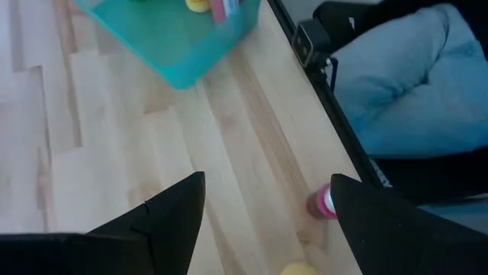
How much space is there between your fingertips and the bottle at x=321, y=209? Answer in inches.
5 inches
